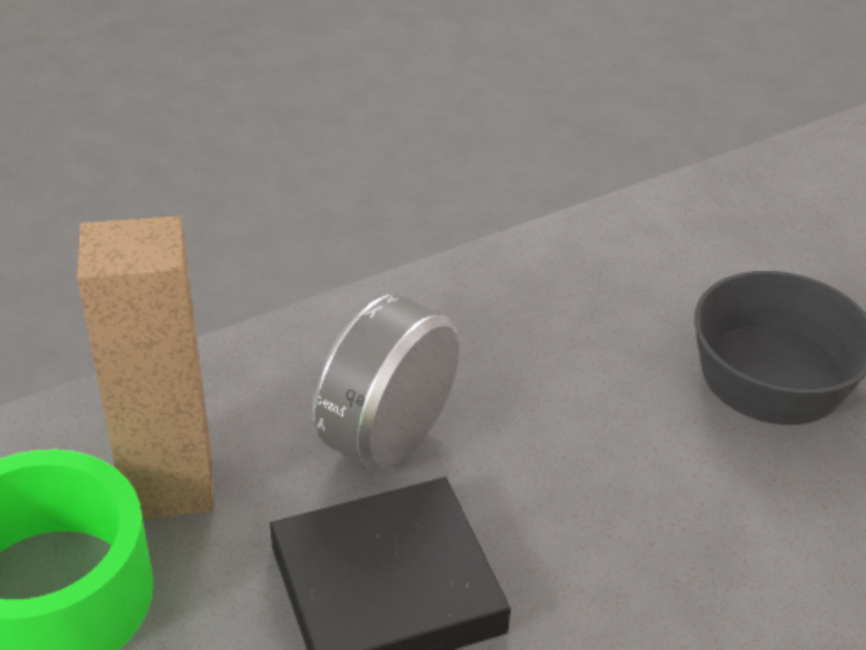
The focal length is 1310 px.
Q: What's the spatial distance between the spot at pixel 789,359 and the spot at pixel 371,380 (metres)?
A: 0.26 metres
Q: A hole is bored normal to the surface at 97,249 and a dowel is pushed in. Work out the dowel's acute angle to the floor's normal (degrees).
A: 0°
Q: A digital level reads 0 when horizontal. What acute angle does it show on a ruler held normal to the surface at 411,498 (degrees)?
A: 90°
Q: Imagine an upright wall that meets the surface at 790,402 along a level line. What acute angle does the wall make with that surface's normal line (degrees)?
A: 75°
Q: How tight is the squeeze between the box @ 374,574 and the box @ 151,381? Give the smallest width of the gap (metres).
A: 0.04 metres
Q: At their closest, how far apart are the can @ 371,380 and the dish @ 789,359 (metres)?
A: 0.13 metres
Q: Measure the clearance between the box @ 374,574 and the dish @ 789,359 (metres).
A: 0.16 metres
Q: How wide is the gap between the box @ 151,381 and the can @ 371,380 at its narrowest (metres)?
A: 0.05 metres
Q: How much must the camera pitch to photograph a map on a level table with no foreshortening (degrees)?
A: 48°
